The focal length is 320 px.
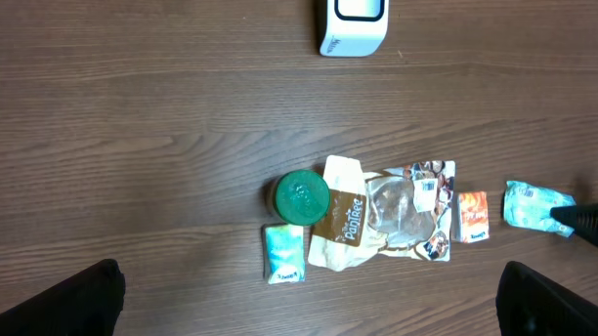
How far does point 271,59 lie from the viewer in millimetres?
467

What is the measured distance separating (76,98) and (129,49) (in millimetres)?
93

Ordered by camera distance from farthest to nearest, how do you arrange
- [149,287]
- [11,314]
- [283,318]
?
[283,318] > [149,287] > [11,314]

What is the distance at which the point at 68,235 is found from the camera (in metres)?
0.385

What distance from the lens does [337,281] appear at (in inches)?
17.97

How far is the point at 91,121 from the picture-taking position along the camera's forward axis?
1.323 ft

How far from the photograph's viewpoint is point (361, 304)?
1.514 ft

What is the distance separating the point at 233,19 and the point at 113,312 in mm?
453

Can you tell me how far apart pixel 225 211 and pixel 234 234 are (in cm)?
3.5

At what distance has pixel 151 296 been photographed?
40.0 centimetres

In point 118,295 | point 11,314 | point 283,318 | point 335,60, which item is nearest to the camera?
point 11,314

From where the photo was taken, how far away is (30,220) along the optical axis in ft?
1.239

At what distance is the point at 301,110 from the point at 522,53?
438 millimetres

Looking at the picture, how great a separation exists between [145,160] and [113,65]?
0.133 m

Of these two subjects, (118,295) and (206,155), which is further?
(206,155)

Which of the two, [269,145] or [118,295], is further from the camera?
[269,145]

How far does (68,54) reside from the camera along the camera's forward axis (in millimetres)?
405

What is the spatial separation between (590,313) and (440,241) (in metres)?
0.451

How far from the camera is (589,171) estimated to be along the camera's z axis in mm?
588

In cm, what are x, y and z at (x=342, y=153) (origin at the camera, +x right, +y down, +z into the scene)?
(6.5, -2.1, 47.7)

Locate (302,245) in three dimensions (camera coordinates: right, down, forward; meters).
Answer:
(0.004, 0.104, 0.422)

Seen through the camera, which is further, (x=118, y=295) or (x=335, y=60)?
(x=335, y=60)

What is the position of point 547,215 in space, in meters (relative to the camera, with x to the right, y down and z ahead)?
(0.413, 0.079, 0.524)
